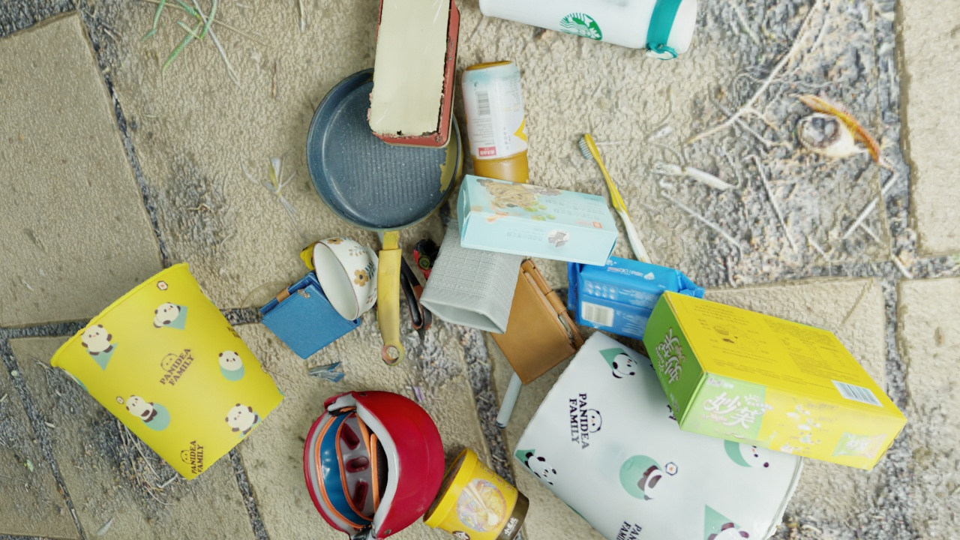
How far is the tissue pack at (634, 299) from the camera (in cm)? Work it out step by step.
Endpoints: (566, 266), (704, 295)
Real size ≈ 16.5 cm
Size in pixels = √((704 - 566)² + (295 - 266)²) = 141 px
Focal length ≈ 690 px
Depth = focal length × real size / size in pixels = 690 × 16.5 / 141 = 80.7 cm
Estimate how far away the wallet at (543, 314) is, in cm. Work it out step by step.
Endpoints: (520, 266), (576, 351)
Real size ≈ 13.0 cm
Size in pixels = √((576 - 520)² + (351 - 266)²) = 102 px
Depth = focal length × real size / size in pixels = 690 × 13.0 / 102 = 87.9 cm
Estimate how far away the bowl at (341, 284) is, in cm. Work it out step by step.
Endpoints: (345, 238), (345, 319)
Real size ≈ 10.8 cm
Size in pixels = 319 - 238 = 81 px
Depth = focal length × real size / size in pixels = 690 × 10.8 / 81 = 92.0 cm
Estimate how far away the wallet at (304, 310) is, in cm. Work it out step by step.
Endpoints: (282, 291), (332, 342)
Real size ≈ 10.5 cm
Size in pixels = √((332 - 282)² + (342 - 291)²) = 71 px
Depth = focal length × real size / size in pixels = 690 × 10.5 / 71 = 102.0 cm
